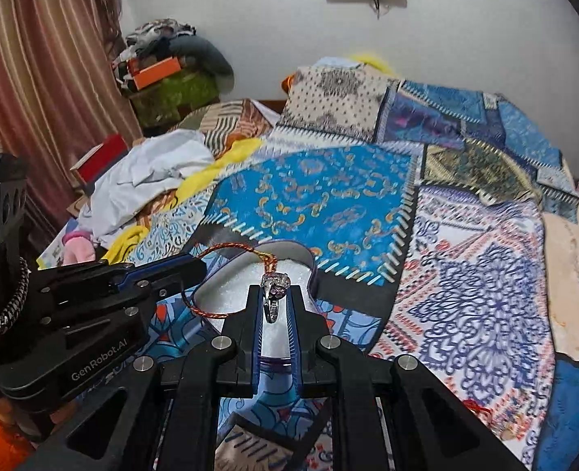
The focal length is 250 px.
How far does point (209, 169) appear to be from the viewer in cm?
45.0

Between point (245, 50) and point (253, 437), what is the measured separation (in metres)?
1.717

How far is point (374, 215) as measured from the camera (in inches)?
9.57

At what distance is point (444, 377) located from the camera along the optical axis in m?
0.110

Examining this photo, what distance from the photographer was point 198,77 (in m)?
1.289

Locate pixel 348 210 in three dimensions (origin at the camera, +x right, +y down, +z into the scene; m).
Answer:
(0.061, -0.026, 0.254)

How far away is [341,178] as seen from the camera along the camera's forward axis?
29.4 centimetres

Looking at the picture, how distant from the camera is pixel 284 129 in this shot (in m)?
0.526

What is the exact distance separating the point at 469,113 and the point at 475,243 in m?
0.547

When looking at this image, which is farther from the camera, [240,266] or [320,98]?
[320,98]

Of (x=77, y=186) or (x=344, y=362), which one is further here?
(x=77, y=186)

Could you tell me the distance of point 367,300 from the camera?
0.196 meters

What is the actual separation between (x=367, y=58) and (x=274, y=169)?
123.3 centimetres

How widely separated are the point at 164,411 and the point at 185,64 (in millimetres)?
1616

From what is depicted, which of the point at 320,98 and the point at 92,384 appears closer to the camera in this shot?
the point at 92,384

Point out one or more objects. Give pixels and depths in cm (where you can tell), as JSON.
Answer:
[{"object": "striped curtain", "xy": [34, 56]}, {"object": "heart-shaped jewelry box", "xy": [306, 262], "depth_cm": 19.7}, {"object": "pale stone", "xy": [275, 284], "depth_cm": 13.1}]

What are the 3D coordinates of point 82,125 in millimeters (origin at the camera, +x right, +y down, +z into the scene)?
(-1333, -725, 1105)

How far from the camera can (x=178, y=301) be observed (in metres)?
0.212
